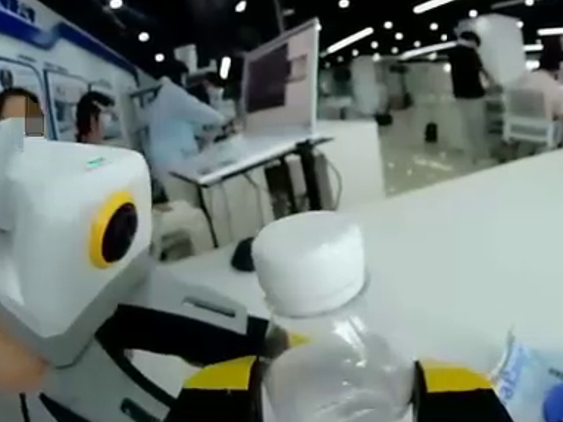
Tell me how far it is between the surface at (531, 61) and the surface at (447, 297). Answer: 363.1 centimeters.
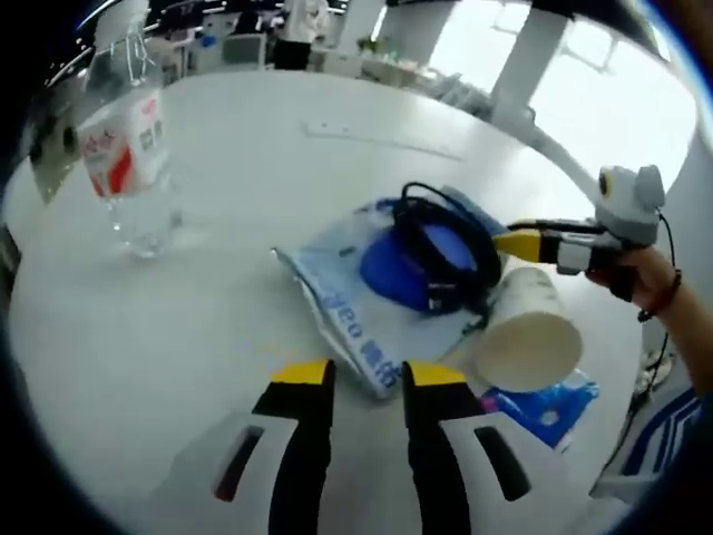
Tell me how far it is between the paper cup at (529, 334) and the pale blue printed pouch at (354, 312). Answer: 10.4 centimeters.
